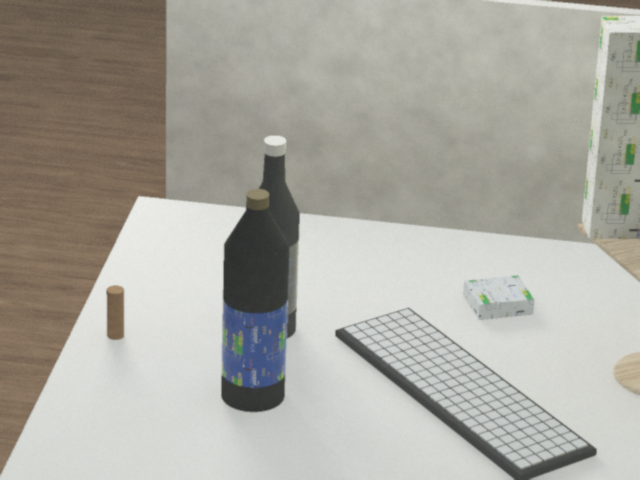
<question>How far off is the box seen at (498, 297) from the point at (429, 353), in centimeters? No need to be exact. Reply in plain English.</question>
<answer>The distance from the point at (429, 353) to the box seen at (498, 297) is 18 centimetres.</answer>
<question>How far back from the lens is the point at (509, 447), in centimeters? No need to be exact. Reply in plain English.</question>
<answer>The point at (509, 447) appears at a camera distance of 321 centimetres.</answer>
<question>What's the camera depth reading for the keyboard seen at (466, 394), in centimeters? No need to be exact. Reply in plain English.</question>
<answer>The estimated depth of the keyboard seen at (466, 394) from the camera is 332 centimetres.</answer>
